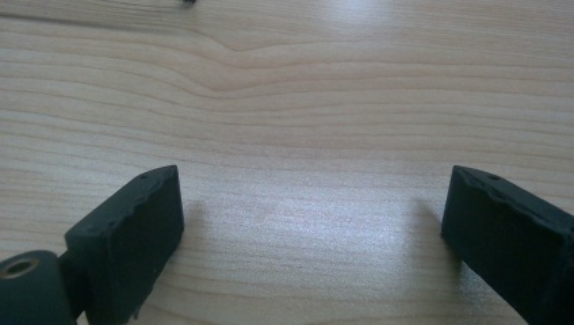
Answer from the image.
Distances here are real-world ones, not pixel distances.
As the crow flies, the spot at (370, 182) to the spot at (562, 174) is 7.4 cm.
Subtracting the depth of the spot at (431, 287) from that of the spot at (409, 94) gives 3.5 cm.
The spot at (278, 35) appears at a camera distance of 14.5 cm.
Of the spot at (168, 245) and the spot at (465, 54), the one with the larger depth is the spot at (465, 54).
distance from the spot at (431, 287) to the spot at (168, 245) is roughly 8.2 cm
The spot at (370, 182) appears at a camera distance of 11.2 cm.
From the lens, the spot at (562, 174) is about 11.2 cm away.
